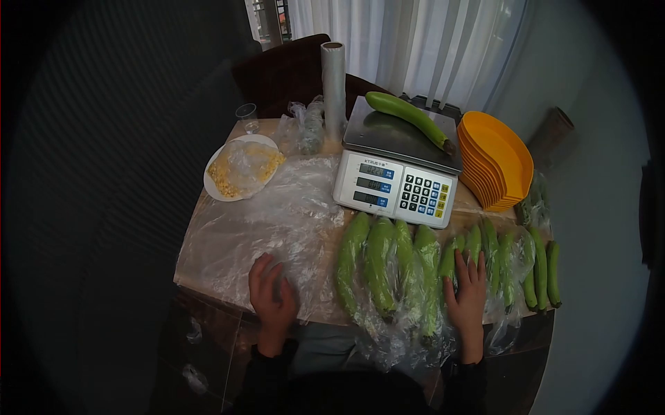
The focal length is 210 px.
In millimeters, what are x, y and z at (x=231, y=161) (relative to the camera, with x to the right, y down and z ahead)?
(-224, -119, 429)

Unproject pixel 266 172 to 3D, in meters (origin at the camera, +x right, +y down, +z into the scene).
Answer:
(-0.175, -0.112, 0.545)

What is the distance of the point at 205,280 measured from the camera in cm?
44.1

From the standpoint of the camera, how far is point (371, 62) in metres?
1.527

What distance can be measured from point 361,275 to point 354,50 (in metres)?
1.859

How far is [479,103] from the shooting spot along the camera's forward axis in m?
1.473

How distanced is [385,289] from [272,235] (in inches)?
11.08

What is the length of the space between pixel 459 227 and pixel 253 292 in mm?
491

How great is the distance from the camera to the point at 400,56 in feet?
4.563

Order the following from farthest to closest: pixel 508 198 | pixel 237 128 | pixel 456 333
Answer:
pixel 237 128
pixel 508 198
pixel 456 333

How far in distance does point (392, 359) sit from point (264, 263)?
314mm

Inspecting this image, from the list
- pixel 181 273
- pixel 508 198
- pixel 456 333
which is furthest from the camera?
pixel 181 273

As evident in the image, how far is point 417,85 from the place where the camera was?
5.321 feet

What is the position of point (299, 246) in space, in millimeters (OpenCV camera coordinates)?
(-72, 73, 475)

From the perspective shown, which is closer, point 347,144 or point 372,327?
point 372,327

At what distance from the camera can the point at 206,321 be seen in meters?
1.006

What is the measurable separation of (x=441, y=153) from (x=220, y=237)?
57.7 centimetres

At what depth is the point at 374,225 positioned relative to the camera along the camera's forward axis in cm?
46.1

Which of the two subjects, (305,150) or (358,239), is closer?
(358,239)

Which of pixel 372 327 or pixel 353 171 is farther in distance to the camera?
pixel 353 171

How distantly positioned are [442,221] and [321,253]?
290 millimetres

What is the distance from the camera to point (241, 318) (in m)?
1.068

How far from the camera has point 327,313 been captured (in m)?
0.409
